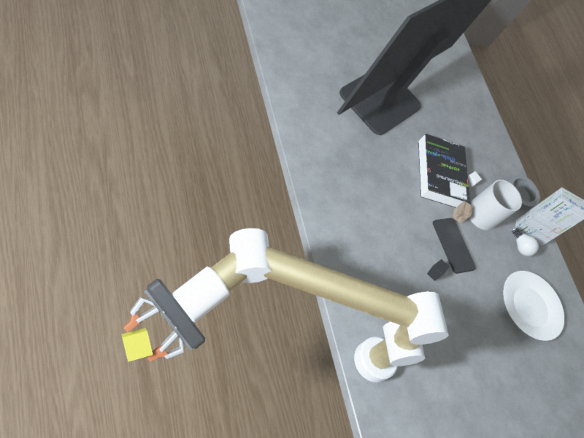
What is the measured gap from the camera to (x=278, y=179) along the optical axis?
8.038ft

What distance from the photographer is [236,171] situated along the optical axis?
2394 mm

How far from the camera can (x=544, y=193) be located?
301.5 centimetres

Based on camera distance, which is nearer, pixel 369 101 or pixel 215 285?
pixel 215 285

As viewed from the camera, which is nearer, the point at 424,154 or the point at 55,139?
the point at 424,154

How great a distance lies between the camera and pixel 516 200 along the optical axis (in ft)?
5.598

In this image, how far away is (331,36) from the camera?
1.873m

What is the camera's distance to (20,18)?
2.342 meters

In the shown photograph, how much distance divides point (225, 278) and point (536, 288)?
3.085 feet

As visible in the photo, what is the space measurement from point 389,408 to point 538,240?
702 mm

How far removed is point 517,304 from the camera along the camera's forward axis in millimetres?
1654

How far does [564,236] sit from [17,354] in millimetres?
2272

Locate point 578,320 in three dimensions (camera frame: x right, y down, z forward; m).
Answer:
(0.744, 0.265, 1.717)

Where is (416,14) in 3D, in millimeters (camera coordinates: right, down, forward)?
(253, -414, 1342)

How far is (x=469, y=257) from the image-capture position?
1661 mm

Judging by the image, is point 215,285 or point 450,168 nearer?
point 215,285

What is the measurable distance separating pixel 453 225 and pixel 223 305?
2.649ft

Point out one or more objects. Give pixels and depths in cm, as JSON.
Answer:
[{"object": "plate", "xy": [533, 305], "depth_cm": 167.5}, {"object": "block", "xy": [462, 212], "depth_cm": 168.5}]
